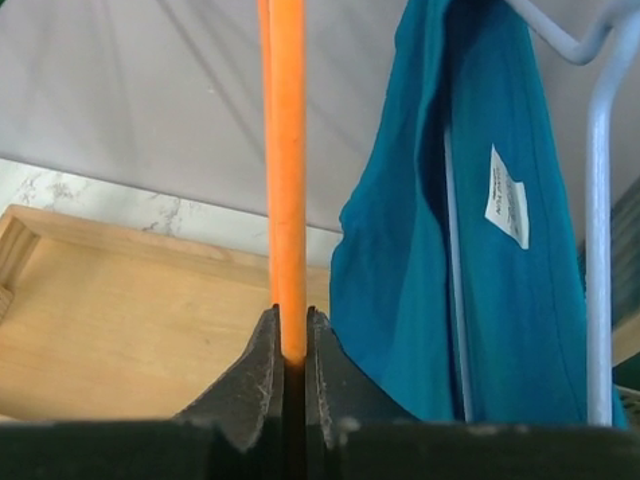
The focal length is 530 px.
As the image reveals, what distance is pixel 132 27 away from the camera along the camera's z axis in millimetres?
435

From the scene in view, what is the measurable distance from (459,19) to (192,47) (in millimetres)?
278

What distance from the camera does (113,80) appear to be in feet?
1.651

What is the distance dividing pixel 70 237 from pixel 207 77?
0.286 metres

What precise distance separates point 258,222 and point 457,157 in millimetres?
452

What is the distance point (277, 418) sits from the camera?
2.99 inches

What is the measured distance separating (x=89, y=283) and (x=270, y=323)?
0.543 m

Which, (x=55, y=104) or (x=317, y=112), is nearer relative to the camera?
(x=317, y=112)

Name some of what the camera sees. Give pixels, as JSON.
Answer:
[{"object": "hanger", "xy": [285, 129]}]

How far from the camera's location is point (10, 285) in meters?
0.602

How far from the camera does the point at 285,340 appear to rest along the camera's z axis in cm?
10.7

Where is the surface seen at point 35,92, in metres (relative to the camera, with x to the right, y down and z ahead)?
(-0.307, -0.160, 0.558)

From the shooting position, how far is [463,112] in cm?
21.1

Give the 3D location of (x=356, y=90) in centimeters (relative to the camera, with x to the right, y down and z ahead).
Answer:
(2.9, -12.0, 42.7)

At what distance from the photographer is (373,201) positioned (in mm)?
402

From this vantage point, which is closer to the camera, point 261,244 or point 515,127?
point 515,127

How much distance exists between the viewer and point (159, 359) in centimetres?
55.8

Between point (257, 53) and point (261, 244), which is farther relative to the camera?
point (261, 244)
